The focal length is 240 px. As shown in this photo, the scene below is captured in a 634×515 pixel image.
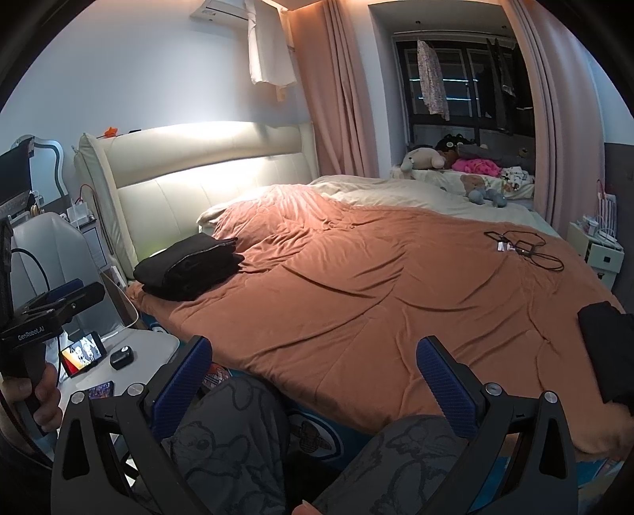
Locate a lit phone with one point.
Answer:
[81, 353]

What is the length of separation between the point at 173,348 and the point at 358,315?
370mm

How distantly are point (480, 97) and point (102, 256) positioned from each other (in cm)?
305.3

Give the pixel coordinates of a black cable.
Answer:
(523,248)

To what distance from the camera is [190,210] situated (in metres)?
1.141

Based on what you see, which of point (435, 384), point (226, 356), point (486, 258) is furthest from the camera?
point (486, 258)

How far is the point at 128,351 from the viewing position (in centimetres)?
38.2

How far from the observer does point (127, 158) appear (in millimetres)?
776

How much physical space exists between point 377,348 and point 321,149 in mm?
1911

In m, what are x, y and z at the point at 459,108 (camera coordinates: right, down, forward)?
(1.492, -1.603, 1.866)

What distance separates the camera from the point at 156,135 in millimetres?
888

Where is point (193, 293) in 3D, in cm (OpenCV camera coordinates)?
(-30.7, 7.4, 59.1)

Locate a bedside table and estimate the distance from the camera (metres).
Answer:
[153, 344], 0.433 metres

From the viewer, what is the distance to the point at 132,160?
0.802 metres

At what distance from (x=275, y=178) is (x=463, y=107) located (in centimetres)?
206.6

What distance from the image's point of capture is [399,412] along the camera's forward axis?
0.258m

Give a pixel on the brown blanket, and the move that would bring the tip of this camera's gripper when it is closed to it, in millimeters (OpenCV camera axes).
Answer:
[377, 301], offset (124, 35, 348)

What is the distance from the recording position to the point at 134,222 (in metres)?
0.897

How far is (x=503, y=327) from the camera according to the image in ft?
1.096

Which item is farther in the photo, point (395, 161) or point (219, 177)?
point (395, 161)

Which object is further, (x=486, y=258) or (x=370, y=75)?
(x=370, y=75)
